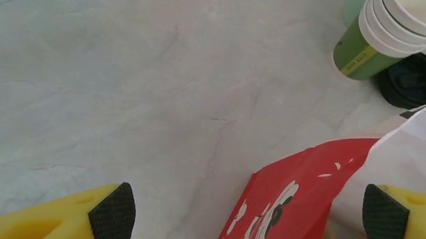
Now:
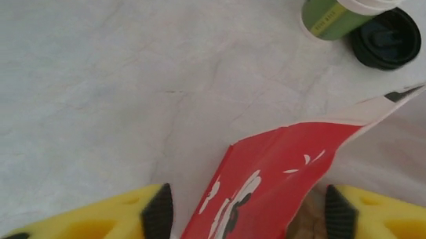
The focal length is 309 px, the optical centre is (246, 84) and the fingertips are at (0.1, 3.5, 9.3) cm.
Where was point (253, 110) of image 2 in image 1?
[288, 141]
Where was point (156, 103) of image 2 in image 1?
[202, 129]
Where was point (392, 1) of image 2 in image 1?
[420, 45]
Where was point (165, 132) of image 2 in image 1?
[208, 155]
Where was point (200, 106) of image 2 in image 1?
[240, 133]
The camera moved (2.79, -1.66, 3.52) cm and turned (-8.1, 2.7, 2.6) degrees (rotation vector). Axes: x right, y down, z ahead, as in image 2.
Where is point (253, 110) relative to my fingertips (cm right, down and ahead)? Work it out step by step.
Same point in image 1: (288, 141)
Lens distortion: small
Corrected for the turn = (288, 141) rotated by (8.1, -2.7, -2.6) degrees = (274, 95)
Parallax in x = 274 - 253 = 21 px
Pixels from centre = 274 - 246 = 28 px
Depth = (focal length · move right - pixels from centre · move ahead) / parallax = (309 · 2.79 - 28 · 3.52) / 21 = (862.11 - 98.56) / 21 = 763.55 / 21 = 36.4 cm
Right of the camera = (x - centre x) · depth / focal length = (253 - 246) · 36.4 / 309 = 0.8 cm
Down from the camera = (y - centre y) · depth / focal length = (110 - 84) · 36.4 / 309 = 3.1 cm
From the fingertips = (right, down, depth) - fingertips = (0.8, 3.1, 36.4) - (0.1, 3.5, 9.3) = (0.7, -0.4, 27.1) cm
If I closed now, would that point be between the fingertips? no
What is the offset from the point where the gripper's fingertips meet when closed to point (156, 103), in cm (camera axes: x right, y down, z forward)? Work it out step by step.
Same point in image 1: (202, 129)
Lens distortion: small
Corrected for the turn = (202, 129) rotated by (8.1, -2.7, -2.6) degrees = (189, 87)
Parallax in x = 189 - 156 = 33 px
Pixels from centre = 189 - 246 = -57 px
Depth = (focal length · move right - pixels from centre · move ahead) / parallax = (309 · 2.79 - (-57) · 3.52) / 33 = (862.11 - (-200.64)) / 33 = 1062.75 / 33 = 32.2 cm
Right of the camera = (x - centre x) · depth / focal length = (156 - 246) · 32.2 / 309 = -9.4 cm
Down from the camera = (y - centre y) · depth / focal length = (103 - 84) · 32.2 / 309 = 2.0 cm
From the fingertips = (right, down, depth) - fingertips = (-9.4, 2.0, 32.2) - (0.1, 3.5, 9.3) = (-9.5, -1.5, 22.9) cm
If I closed now, would that point be between the fingertips? no
